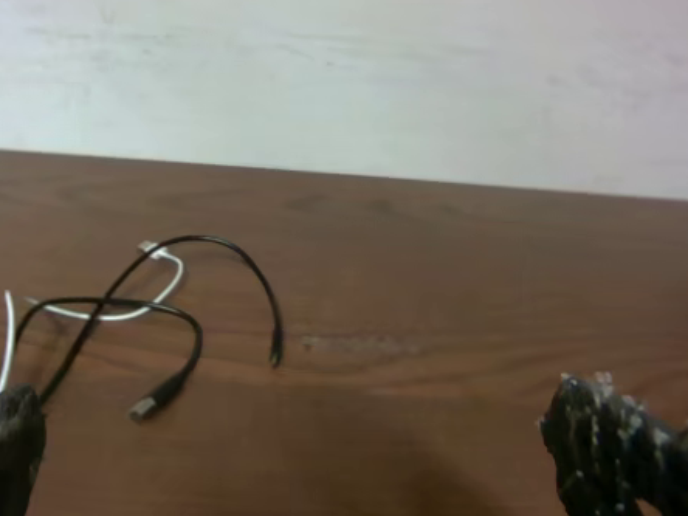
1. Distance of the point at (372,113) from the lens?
572 mm
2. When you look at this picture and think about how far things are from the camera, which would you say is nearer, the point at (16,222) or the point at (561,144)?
The point at (16,222)
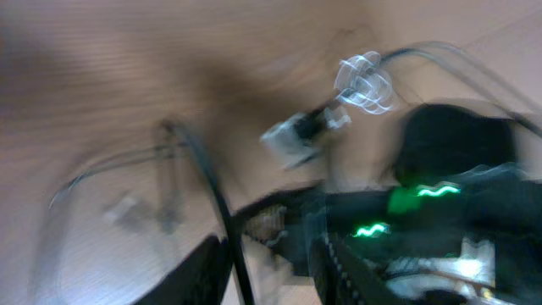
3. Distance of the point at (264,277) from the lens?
375 mm
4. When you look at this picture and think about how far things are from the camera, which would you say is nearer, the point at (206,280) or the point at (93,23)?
The point at (206,280)
